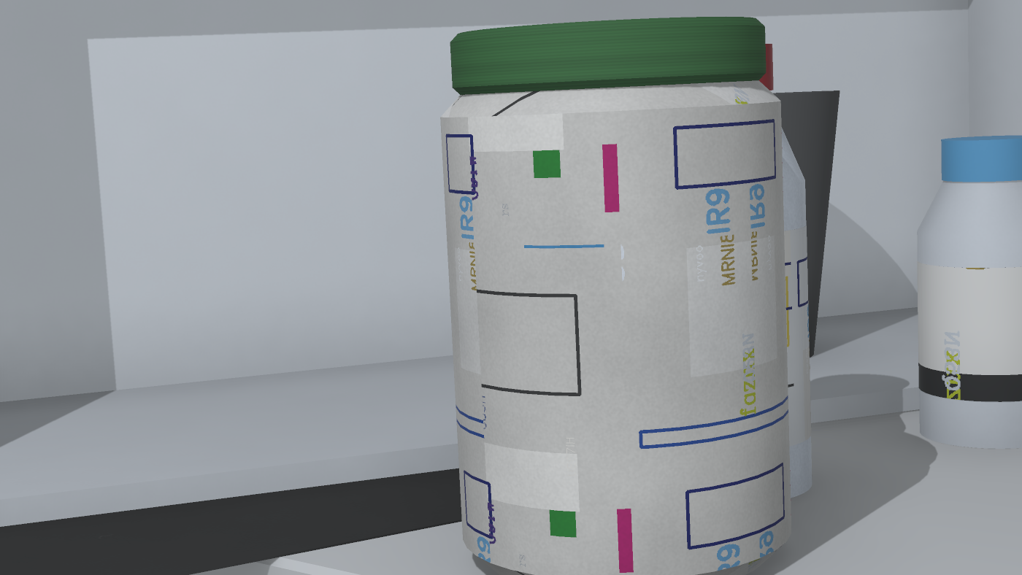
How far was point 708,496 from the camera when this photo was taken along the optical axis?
0.346 meters

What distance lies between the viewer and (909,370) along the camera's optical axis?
56.2 centimetres

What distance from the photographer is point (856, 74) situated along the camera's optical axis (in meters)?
0.690

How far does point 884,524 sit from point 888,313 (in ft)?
1.024

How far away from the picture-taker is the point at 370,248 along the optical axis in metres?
0.626

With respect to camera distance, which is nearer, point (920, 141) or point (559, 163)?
point (559, 163)

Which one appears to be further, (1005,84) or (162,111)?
(1005,84)

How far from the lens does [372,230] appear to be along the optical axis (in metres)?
0.626

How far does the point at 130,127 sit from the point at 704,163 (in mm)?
320

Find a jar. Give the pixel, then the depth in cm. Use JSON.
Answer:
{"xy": [618, 297], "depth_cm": 33.7}

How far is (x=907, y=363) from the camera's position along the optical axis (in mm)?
575

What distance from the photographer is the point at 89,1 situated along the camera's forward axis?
22.86 inches

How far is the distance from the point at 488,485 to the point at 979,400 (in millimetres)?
190

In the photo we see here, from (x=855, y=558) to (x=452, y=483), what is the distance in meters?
0.136

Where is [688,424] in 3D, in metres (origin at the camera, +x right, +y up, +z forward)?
(0.040, -0.031, 0.343)

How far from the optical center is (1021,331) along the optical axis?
1.537ft

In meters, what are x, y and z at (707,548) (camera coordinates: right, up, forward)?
(0.045, -0.060, 0.348)

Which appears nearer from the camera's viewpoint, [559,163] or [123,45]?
[559,163]
